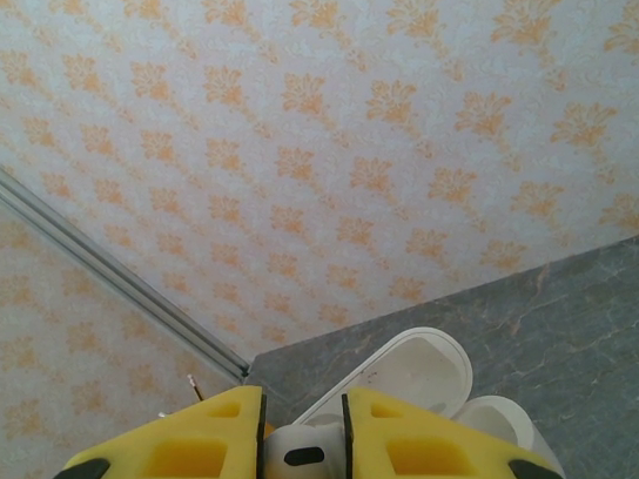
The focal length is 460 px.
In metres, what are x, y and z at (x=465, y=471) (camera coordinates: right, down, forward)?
(0.021, 0.033, 0.065)

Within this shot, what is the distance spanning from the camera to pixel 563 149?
0.47m

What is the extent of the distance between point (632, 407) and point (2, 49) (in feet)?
2.58

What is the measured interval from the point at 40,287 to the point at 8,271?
50 mm

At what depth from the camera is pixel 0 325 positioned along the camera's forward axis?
656 mm

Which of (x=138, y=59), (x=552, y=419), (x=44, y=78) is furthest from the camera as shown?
(x=44, y=78)

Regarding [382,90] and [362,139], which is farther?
[362,139]

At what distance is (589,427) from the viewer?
1.370 ft

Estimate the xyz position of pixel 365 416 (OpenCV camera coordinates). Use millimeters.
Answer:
(8, 30, 77)

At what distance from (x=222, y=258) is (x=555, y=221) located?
472mm

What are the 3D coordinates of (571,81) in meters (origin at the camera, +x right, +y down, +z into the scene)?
(0.234, -0.147, 0.429)

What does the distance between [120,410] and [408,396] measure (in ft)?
2.50

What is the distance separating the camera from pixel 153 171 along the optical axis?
63.6 centimetres

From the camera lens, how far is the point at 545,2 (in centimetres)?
39.2

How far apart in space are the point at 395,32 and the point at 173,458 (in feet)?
1.46

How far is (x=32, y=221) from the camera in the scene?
0.73 meters

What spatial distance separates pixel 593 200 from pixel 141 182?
0.58 m

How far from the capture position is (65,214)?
2.461 feet

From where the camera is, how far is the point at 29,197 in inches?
28.63

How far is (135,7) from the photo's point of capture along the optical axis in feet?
1.57

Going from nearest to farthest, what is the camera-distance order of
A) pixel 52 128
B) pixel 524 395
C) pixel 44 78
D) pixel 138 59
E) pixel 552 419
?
pixel 552 419
pixel 524 395
pixel 138 59
pixel 44 78
pixel 52 128

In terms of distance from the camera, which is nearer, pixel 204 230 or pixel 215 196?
pixel 215 196
